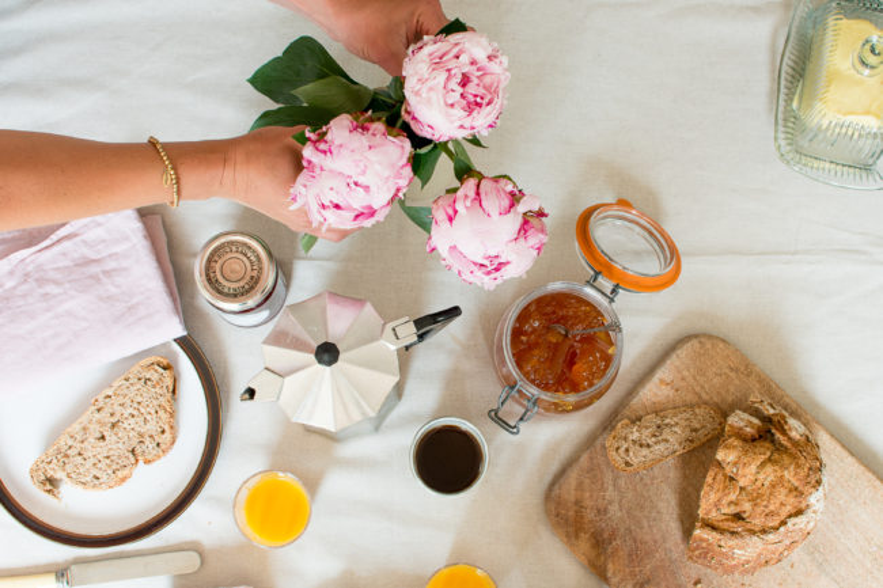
So which is larger, the seeded bread slice at (114, 432) or else the jar lid at (626, 247)?
[A] the jar lid [B] the seeded bread slice
[B]
What's the grasp width for the seeded bread slice at (114, 432)?
[A] 0.07 metres [B] 0.27 metres [C] 0.04 metres [D] 0.14 metres
[A]
How long do you think the bread crust at (758, 493) is?
[A] 0.09 metres [B] 0.03 metres [C] 0.05 metres [D] 0.15 metres
[D]
how wide the glass of orange juice at (272, 508) is?
[A] 0.07 metres [B] 0.12 metres [C] 0.20 metres [D] 0.04 metres
[A]
Compared to 0.035 metres, is the espresso cup wider?
[A] Yes [B] No
[A]
